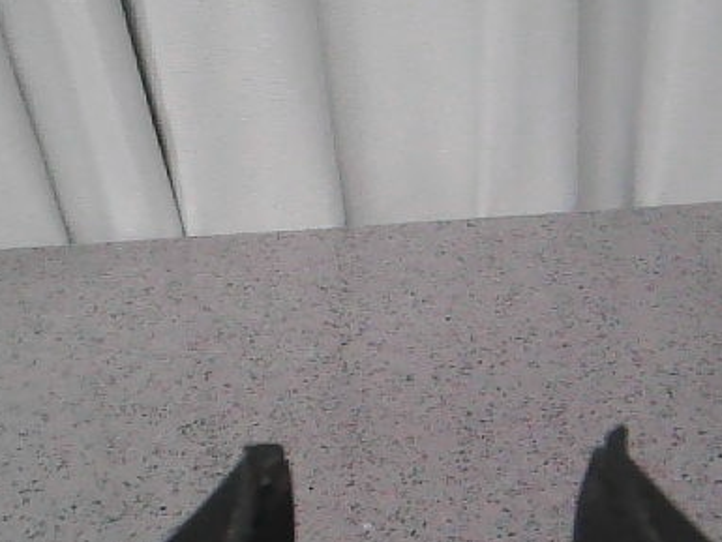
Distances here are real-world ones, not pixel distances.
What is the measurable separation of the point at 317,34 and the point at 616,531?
1.662 ft

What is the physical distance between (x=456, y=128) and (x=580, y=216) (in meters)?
0.10

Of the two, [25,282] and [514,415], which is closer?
[514,415]

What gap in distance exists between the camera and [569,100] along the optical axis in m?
0.57

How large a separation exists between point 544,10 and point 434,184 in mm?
143

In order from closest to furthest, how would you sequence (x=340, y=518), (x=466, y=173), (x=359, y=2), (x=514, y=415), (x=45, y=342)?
1. (x=340, y=518)
2. (x=514, y=415)
3. (x=45, y=342)
4. (x=359, y=2)
5. (x=466, y=173)

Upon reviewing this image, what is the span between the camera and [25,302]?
22.27 inches

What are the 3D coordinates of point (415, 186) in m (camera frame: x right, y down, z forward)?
(0.037, -0.058, 0.629)

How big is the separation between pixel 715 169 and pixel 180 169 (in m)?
0.35

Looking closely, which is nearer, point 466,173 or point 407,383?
point 407,383

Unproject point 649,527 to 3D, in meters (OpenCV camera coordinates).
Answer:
(0.029, 0.025, 0.090)

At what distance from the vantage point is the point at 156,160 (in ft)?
1.93

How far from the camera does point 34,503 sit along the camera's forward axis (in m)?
0.43

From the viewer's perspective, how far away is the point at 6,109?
568 millimetres

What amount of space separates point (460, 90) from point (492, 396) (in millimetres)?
208

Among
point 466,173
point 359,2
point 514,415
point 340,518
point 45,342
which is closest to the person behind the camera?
point 340,518

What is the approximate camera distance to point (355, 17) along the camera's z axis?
57.7 centimetres

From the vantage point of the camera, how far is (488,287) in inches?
21.71

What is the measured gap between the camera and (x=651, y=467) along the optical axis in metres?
0.42

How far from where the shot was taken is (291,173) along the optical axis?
0.60 m

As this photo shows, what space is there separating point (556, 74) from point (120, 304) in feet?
0.97

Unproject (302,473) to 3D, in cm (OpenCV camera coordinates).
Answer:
(-2.7, 9.4, 43.5)

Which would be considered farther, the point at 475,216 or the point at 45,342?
the point at 475,216
